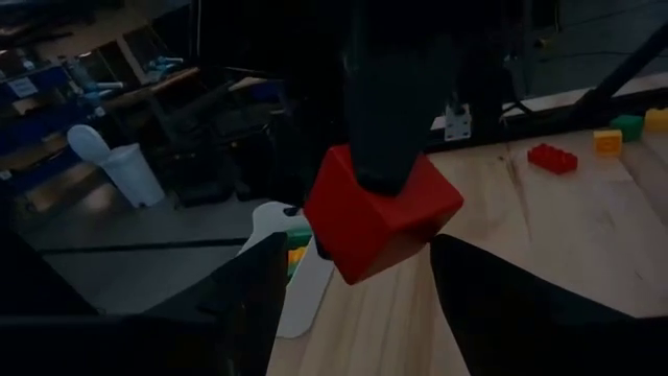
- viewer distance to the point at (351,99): 94mm.
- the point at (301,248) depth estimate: 510mm.
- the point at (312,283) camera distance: 427mm.
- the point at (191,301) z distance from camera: 63mm.
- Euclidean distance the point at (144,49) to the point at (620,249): 4792mm.
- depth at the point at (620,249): 370mm.
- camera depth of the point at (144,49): 3995mm.
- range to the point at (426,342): 353mm.
